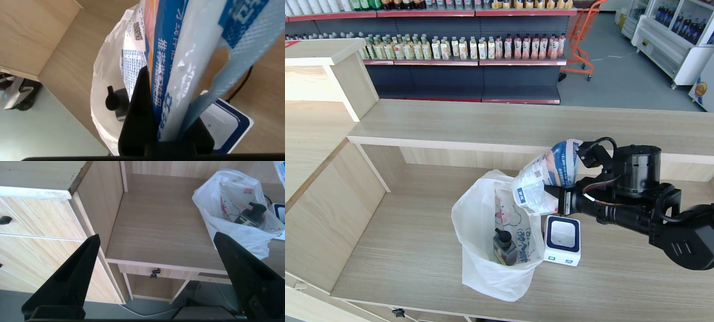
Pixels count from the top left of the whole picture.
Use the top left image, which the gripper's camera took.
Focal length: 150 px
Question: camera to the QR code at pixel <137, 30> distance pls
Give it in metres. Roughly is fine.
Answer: The depth is 0.13 metres.

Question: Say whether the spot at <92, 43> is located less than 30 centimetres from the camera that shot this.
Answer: no

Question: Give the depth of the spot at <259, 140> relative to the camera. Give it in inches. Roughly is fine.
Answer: 10 inches from the camera.

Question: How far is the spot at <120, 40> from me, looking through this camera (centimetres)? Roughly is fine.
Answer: About 38 centimetres.

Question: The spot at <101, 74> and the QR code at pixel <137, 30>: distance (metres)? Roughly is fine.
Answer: Estimated: 0.27 metres.

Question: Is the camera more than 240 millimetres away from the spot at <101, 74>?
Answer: yes

